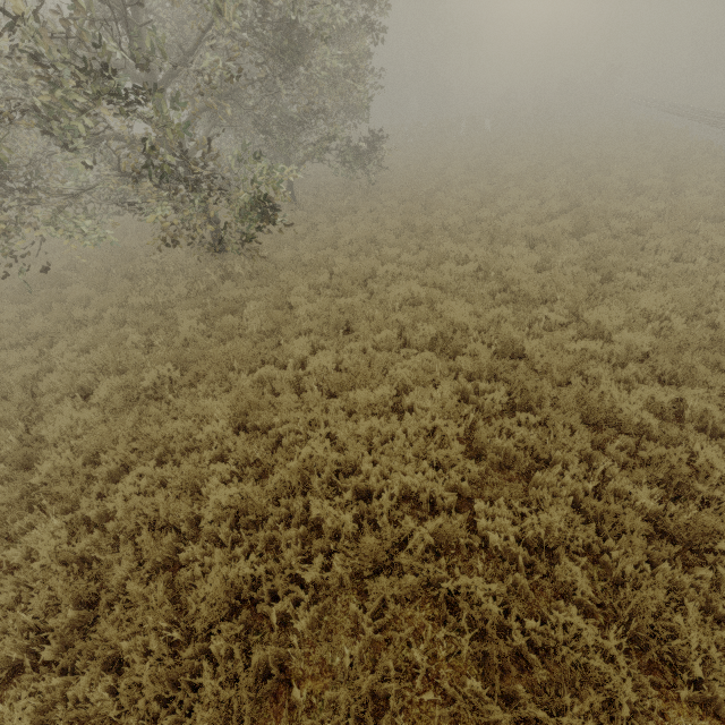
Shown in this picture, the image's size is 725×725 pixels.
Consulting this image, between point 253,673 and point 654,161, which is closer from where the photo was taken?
point 253,673

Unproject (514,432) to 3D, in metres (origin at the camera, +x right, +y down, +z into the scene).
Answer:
(2.34, 1.07, 5.58)

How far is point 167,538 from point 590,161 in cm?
2329

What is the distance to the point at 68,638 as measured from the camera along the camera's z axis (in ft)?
13.1

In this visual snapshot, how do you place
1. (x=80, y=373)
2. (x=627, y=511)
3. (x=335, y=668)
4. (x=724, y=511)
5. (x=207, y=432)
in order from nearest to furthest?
(x=335, y=668) < (x=627, y=511) < (x=724, y=511) < (x=207, y=432) < (x=80, y=373)

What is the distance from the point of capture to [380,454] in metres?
5.24

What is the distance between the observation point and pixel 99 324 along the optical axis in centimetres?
941

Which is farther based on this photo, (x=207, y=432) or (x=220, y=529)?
(x=207, y=432)

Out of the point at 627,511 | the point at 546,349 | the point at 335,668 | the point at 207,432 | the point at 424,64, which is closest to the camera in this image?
the point at 335,668

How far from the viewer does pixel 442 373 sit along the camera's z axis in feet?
21.1

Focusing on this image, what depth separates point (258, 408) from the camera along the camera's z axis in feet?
21.1

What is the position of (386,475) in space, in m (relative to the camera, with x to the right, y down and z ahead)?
(0.34, 1.59, 5.10)

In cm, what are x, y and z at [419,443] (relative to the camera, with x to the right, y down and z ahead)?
(84, 118, 530)

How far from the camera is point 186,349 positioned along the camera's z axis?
814 cm

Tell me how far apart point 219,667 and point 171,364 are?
570 centimetres

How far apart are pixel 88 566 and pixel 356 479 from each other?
11.8ft

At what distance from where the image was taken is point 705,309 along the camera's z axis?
7.38 meters

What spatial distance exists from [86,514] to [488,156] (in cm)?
2641

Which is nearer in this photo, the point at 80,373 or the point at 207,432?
the point at 207,432
